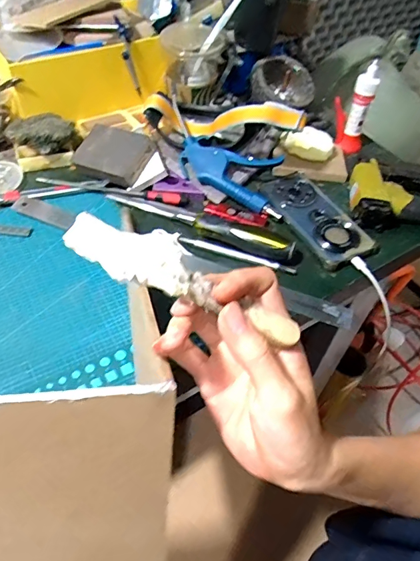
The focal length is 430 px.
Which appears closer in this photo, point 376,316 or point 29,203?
point 29,203

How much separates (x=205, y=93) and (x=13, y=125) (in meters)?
0.282

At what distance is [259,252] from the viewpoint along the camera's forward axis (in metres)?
0.506

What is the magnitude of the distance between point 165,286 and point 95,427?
0.275ft

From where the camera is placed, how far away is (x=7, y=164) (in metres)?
0.592

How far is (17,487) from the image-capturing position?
233 millimetres

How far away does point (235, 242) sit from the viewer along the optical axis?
20.18 inches

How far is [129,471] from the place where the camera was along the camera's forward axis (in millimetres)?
247

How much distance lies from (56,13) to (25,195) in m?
0.303

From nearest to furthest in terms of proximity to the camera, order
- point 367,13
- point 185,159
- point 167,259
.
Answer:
1. point 167,259
2. point 185,159
3. point 367,13

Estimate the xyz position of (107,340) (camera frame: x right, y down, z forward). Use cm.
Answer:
(-10.3, 6.0, 43.0)

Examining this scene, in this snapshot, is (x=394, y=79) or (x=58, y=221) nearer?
(x=58, y=221)

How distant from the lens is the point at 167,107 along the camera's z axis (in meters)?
0.603

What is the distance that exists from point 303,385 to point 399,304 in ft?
4.255

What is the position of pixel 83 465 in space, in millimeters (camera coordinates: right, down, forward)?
(-71, 103, 238)

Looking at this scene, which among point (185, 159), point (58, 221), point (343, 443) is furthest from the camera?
point (185, 159)

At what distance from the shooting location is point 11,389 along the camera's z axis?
39.2cm

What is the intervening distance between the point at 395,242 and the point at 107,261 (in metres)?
0.443

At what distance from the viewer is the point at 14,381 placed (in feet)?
1.297

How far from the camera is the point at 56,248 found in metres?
0.511

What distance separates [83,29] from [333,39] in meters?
0.735

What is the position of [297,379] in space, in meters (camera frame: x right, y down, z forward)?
(0.050, 0.057, 0.246)

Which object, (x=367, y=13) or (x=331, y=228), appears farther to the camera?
(x=367, y=13)
